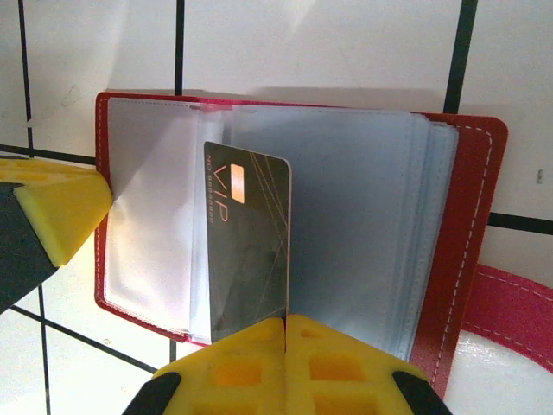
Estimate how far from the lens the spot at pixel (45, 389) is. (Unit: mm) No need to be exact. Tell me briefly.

Its depth is about 213 mm.

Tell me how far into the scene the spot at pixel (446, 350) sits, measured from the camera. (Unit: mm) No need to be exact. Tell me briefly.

104 mm.

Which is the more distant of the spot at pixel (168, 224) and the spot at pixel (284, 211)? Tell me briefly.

I'd go with the spot at pixel (168, 224).

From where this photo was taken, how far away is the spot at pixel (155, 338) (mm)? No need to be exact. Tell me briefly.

Roughly 163 mm from the viewpoint.

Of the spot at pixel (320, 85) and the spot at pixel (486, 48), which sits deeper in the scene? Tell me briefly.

Probably the spot at pixel (320, 85).

